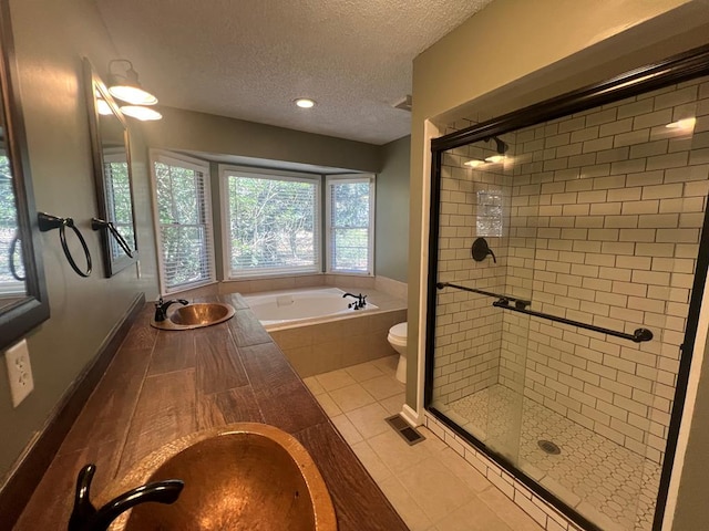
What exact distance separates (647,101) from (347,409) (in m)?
2.77

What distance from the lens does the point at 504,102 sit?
1.69 metres

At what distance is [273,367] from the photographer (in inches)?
44.9

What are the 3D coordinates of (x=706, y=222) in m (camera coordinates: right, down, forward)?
(1.14, -0.14, 0.94)

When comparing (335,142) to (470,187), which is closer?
(470,187)

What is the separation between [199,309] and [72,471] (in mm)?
1374

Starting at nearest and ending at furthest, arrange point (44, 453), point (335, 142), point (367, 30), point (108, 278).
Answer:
point (44, 453) < point (108, 278) < point (367, 30) < point (335, 142)

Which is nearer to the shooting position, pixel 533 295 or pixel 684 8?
pixel 684 8

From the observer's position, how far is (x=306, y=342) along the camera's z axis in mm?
2717

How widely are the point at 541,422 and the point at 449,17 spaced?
8.58 feet

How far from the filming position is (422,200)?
6.22ft

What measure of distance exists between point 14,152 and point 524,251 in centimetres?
267

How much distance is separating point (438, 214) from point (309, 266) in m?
2.52

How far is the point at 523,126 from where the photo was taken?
1.42 m

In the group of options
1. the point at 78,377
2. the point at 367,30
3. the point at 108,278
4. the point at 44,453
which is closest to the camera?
the point at 44,453

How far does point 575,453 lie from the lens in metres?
1.80

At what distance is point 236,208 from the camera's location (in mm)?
3482

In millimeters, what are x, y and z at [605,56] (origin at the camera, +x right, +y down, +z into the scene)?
(1019, -848, 1183)

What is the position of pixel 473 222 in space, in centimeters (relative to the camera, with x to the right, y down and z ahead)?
(86, -31, 210)

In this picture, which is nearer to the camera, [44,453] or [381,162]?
[44,453]

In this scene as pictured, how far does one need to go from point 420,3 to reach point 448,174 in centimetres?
89

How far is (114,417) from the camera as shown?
2.77 ft

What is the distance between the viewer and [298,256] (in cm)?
401
